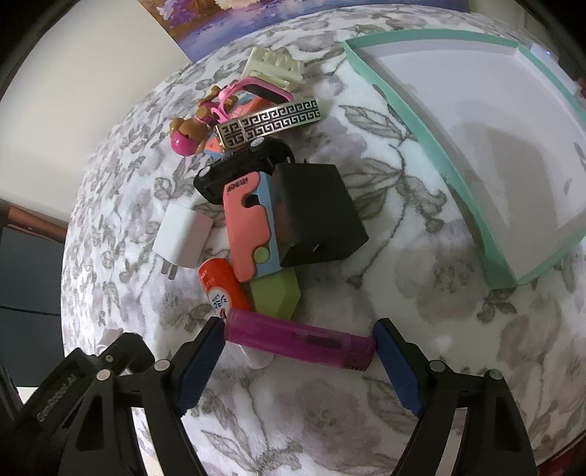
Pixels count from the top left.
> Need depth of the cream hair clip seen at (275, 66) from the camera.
5.4 inches.
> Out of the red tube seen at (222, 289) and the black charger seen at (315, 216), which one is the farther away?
The red tube.
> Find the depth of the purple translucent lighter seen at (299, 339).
4.0 inches.
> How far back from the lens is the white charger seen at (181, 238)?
5.7 inches.
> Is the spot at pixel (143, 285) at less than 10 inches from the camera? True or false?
True.
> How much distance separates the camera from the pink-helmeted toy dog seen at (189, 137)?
6.6 inches.
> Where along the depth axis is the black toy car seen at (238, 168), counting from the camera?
5.5 inches.
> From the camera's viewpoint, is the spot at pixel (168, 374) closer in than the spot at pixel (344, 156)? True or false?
True.
